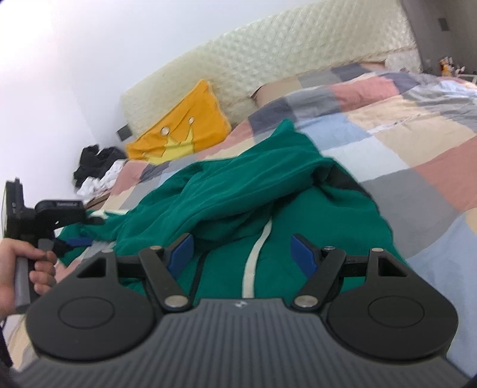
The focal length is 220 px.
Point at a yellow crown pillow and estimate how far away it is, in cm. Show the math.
Pixel: (182, 134)
Edges: (151, 163), (219, 104)
Span in pixels = √((219 - 151)² + (163 - 104)²) = 90 px
Real span ≈ 44.2 cm
Distance from the camera = focal length · real span / span in pixels = 220 · 44.2 / 90 = 108.0 cm
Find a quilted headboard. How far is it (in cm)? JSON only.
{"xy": [268, 59], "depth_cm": 95.8}
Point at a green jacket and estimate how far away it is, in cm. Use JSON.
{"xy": [256, 206], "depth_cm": 32.6}
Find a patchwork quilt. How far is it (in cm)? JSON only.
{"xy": [417, 143], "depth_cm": 35.5}
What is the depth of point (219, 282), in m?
0.258
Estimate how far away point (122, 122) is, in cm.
131.6
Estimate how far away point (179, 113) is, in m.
1.019
